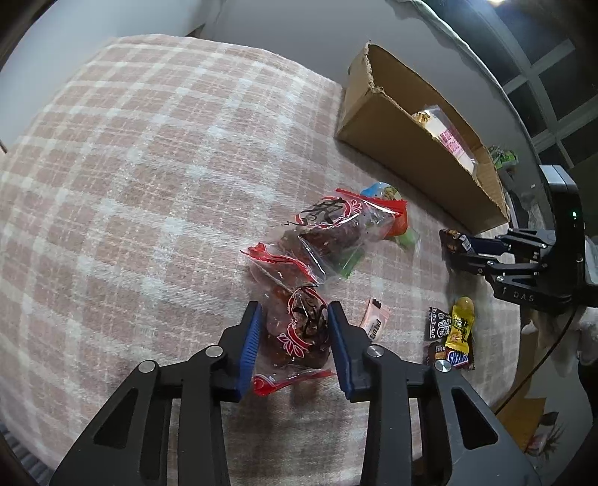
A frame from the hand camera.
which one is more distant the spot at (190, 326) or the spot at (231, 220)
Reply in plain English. The spot at (231, 220) is the farther one.
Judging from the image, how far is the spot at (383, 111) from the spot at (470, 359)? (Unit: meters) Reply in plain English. It's about 0.25 metres.
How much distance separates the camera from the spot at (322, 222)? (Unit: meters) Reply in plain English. Around 0.12 metres.
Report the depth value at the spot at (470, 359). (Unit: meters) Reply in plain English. I'd say 0.17 metres.
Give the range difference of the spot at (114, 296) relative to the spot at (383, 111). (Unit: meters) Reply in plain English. Just about -0.05 metres.
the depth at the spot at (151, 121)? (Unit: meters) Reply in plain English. 0.13 metres.
